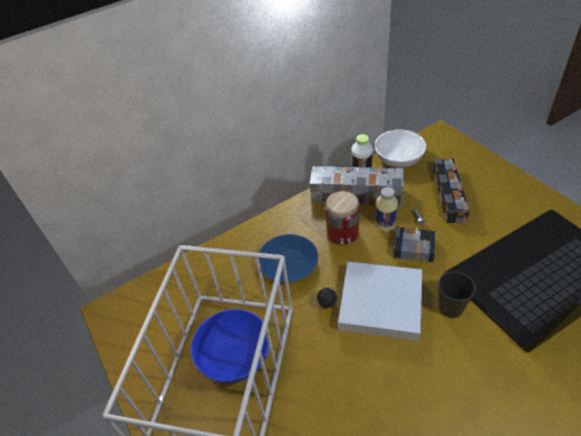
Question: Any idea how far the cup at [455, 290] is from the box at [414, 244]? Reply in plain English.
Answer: From the cup at [455, 290] to the box at [414, 244] it is 14.2 cm.

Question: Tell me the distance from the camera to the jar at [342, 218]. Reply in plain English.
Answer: The photo places the jar at [342, 218] at a depth of 109.6 cm.

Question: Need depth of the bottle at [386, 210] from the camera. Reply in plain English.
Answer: Along the camera's viewing axis, the bottle at [386, 210] is 112.9 cm out.

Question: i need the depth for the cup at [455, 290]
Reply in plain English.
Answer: The cup at [455, 290] is at a depth of 101.8 cm.

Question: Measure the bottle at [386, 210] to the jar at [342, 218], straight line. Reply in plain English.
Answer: The distance from the bottle at [386, 210] to the jar at [342, 218] is 11.0 cm.

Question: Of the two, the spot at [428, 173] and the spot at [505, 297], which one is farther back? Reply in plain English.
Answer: When the spot at [428, 173] and the spot at [505, 297] are compared by camera distance, the farther is the spot at [428, 173].

